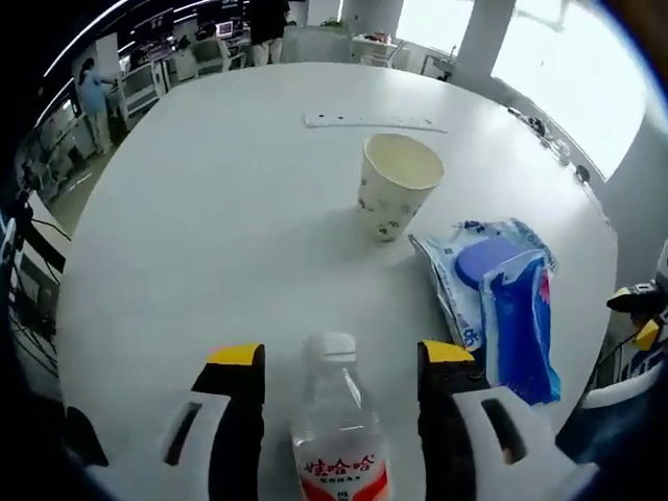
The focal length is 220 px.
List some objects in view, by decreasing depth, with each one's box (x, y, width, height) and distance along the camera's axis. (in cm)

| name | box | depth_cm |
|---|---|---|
| white power strip | [304, 113, 144, 21] | 32.7 |
| white paper cup | [358, 134, 87, 107] | 18.3 |

